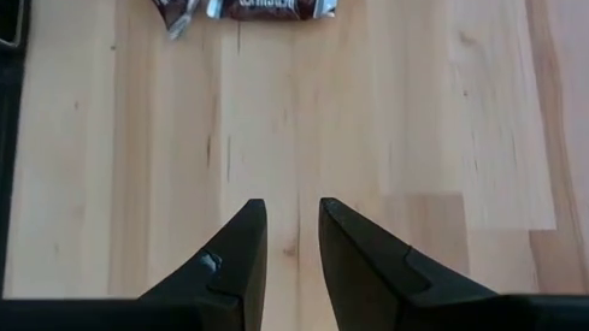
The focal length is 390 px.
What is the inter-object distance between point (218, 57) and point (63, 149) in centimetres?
11.7

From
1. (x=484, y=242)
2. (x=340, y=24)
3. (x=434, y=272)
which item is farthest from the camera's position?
(x=340, y=24)

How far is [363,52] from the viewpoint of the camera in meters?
0.23

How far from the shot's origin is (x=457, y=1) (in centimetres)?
23.1

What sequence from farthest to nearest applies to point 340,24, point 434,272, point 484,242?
1. point 340,24
2. point 484,242
3. point 434,272

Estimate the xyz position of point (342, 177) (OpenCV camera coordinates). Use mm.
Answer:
(27, 7, 224)

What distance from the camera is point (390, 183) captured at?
0.22m

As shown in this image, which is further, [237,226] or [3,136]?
[3,136]

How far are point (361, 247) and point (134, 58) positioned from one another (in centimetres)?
22.2

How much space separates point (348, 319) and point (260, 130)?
15.9 cm

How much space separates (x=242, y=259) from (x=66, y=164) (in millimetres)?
219

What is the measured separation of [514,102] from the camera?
22.1cm

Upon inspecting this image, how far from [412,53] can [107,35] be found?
0.639 feet

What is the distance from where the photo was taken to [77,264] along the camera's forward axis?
0.23 metres

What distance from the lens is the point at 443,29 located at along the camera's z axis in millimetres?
230

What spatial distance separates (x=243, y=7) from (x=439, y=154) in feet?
0.46

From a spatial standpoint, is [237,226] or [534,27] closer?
[237,226]

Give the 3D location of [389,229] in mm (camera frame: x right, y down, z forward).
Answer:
(51, 34, 218)

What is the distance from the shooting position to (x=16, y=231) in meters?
0.24

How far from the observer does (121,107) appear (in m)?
0.24

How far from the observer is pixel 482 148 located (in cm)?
21.9

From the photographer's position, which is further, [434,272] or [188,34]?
[188,34]

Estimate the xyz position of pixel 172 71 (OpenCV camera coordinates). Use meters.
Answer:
(-0.077, -0.060, 0.242)
